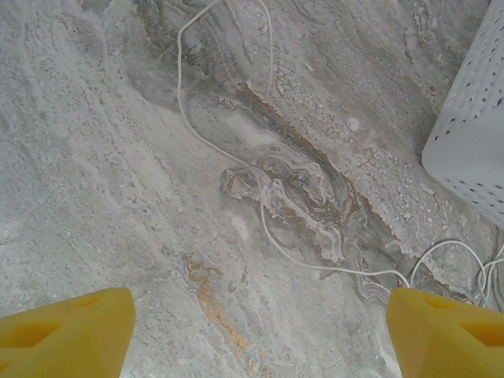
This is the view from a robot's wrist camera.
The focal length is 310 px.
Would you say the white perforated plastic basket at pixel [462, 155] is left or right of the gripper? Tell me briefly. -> Hmm, right.
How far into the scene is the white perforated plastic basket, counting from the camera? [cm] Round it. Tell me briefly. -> Its depth is about 19 cm.
